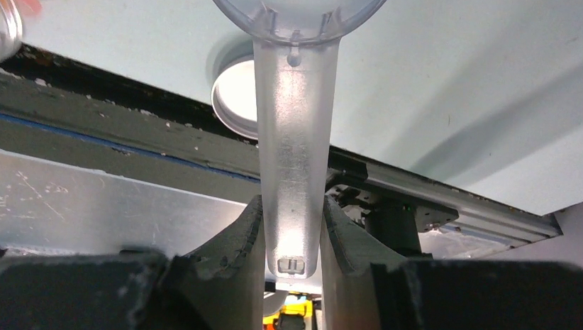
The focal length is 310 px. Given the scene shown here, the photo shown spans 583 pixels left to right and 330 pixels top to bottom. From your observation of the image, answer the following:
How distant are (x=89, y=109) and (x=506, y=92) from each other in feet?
1.133

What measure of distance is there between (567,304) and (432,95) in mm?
240

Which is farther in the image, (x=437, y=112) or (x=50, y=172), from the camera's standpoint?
(x=50, y=172)

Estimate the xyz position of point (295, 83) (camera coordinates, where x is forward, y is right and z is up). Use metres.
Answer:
(0.086, 0.001, 0.023)

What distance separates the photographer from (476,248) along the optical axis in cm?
52.8

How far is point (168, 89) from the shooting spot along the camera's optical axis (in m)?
0.243

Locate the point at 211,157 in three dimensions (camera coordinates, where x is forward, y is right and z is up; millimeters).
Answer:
(315, -82, 7)

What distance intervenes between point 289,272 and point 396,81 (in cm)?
17.0

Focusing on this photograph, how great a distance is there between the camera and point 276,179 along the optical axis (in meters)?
0.106

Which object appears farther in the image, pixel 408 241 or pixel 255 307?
pixel 408 241

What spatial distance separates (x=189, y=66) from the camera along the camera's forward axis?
0.223m

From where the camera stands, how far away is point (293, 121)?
93 millimetres

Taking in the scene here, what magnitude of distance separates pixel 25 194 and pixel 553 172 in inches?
24.85

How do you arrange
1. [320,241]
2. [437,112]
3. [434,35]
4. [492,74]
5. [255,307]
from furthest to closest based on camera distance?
[437,112]
[492,74]
[434,35]
[320,241]
[255,307]

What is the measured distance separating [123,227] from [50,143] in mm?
212

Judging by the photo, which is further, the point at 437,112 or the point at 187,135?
the point at 187,135

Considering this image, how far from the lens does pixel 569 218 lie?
46.6 cm

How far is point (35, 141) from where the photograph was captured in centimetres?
29.3

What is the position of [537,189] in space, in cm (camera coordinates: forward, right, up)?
(36.6, 30.1, -3.0)

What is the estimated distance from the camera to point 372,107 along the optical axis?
255 millimetres

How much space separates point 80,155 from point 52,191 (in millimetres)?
112

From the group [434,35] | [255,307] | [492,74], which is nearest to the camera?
[255,307]

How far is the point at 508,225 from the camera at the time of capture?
45.4 centimetres
